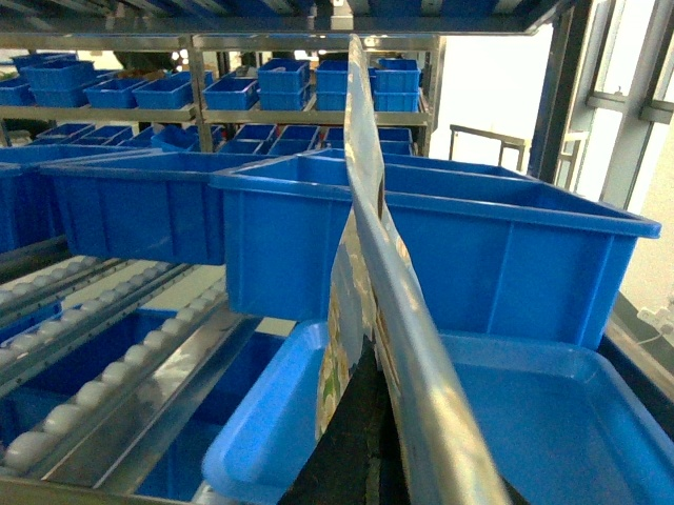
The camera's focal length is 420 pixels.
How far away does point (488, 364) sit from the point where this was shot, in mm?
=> Estimated at 475 mm.
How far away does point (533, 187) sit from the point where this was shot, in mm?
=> Estimated at 751 mm.
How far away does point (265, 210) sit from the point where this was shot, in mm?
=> Estimated at 457 mm.
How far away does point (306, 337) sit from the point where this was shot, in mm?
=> Estimated at 434 mm.
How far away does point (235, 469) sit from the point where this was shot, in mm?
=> Estimated at 296 mm.
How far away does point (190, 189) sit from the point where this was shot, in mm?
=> Estimated at 723 mm.
